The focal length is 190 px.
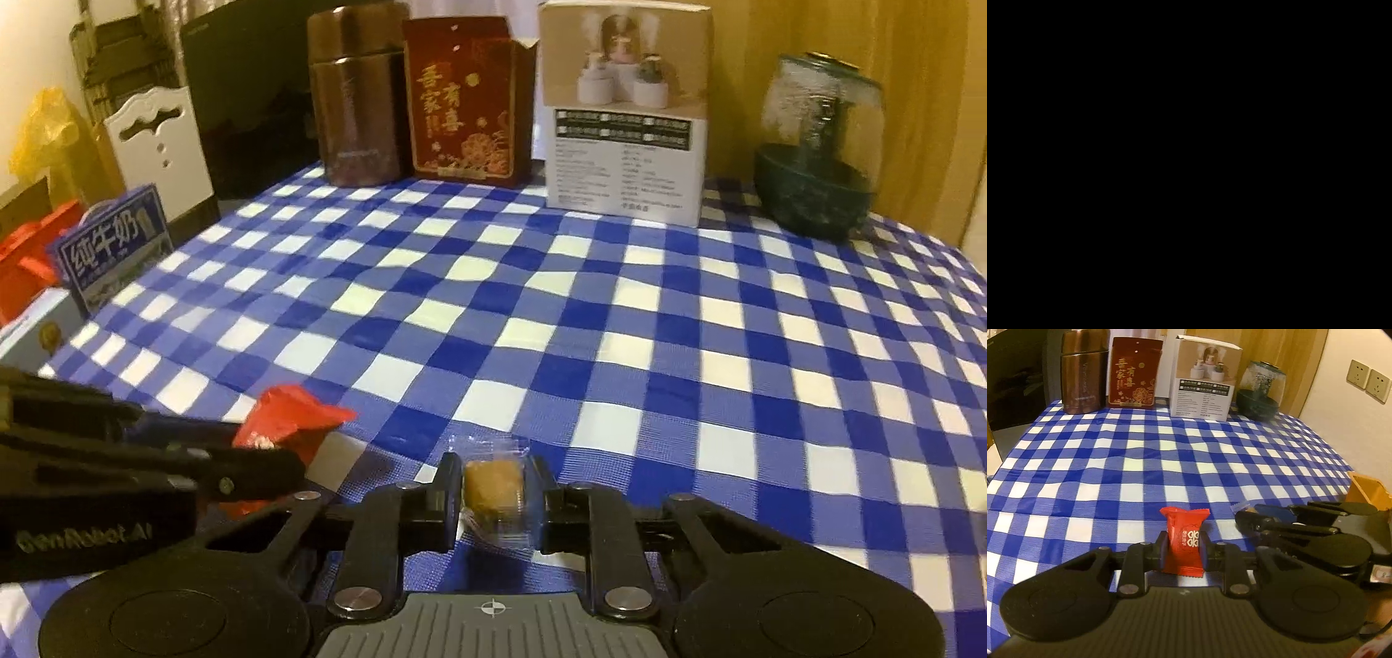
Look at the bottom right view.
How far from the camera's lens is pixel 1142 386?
0.372 metres

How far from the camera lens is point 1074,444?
275 mm

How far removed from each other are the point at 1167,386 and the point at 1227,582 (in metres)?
0.515

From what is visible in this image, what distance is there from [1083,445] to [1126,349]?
22.5 cm

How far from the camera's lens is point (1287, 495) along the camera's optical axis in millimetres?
273

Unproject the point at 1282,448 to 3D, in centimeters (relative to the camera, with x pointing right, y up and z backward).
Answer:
(22.9, 9.4, -39.2)

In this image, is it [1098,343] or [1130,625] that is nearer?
[1130,625]

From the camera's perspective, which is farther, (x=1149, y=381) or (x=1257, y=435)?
(x=1257, y=435)

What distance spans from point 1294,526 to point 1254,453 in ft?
0.802

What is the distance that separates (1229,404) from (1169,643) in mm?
446

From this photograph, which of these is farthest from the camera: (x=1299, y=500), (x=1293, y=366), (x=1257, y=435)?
(x=1293, y=366)

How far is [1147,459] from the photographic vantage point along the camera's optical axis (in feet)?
0.914

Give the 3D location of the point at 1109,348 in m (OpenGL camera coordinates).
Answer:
(-0.165, 0.308, -0.306)

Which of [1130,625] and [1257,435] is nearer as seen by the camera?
[1130,625]

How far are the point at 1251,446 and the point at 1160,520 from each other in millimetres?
260

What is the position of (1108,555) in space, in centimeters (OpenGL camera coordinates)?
(-3.8, -3.3, -8.5)

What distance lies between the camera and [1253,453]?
34.8 centimetres

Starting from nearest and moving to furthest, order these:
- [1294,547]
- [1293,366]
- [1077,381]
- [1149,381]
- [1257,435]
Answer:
[1294,547] → [1077,381] → [1149,381] → [1257,435] → [1293,366]

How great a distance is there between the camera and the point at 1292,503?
0.262 meters

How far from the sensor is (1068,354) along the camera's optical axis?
260mm

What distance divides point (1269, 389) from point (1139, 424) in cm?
34.1

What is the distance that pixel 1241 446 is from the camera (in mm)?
356

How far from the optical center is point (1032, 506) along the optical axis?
0.175m
